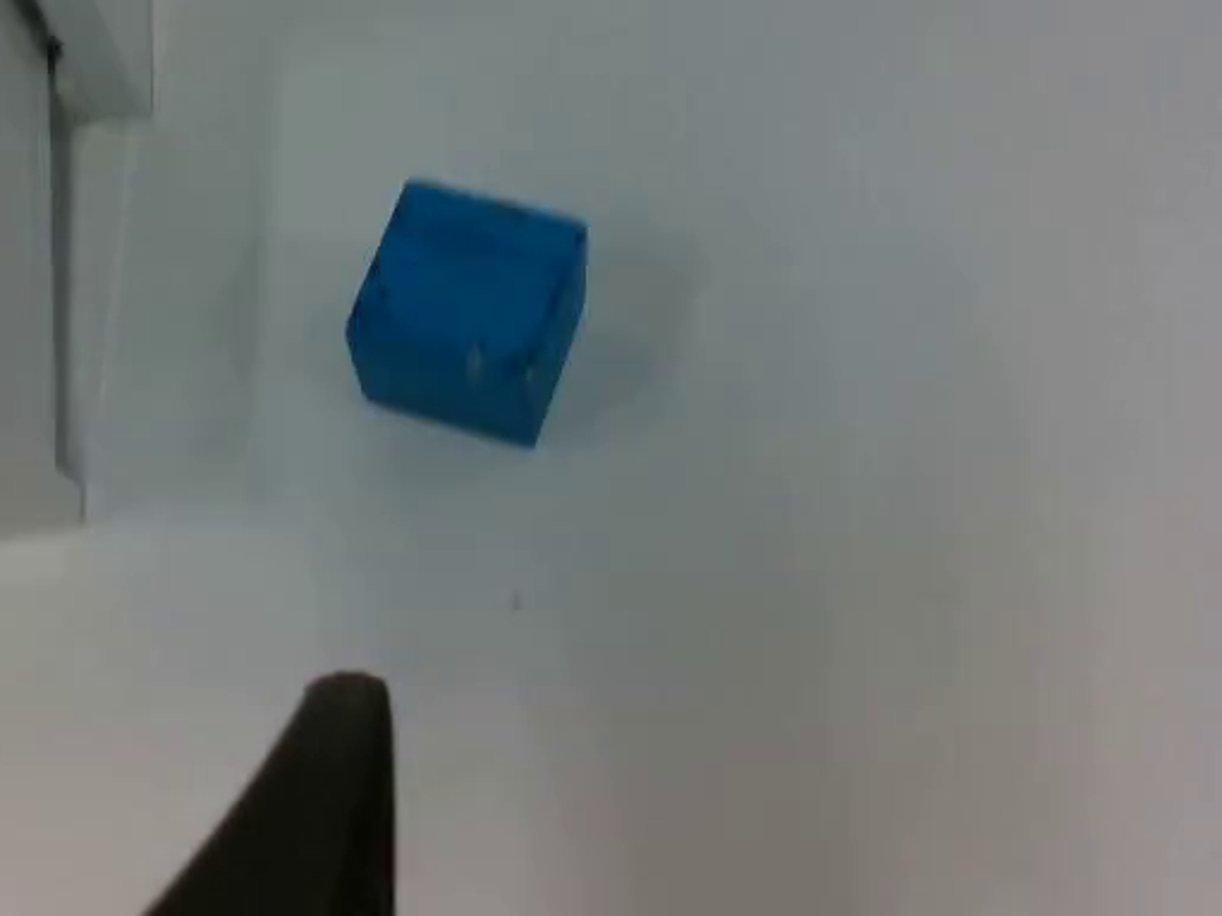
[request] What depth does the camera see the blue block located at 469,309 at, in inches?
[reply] 14.3
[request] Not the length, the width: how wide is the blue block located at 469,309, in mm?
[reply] 60
